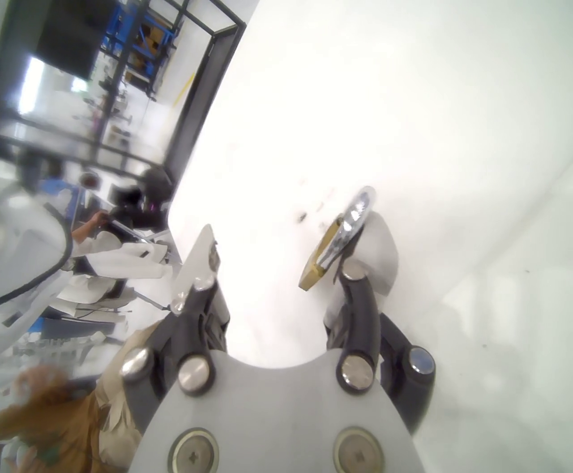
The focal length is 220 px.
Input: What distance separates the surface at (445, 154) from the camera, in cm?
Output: 12.5 cm
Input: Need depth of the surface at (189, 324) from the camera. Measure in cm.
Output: 6.9 cm
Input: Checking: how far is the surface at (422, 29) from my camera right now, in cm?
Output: 14.3 cm
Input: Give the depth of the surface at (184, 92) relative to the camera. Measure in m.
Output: 2.188 m
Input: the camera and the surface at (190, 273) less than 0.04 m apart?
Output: No
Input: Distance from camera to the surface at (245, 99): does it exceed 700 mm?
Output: No
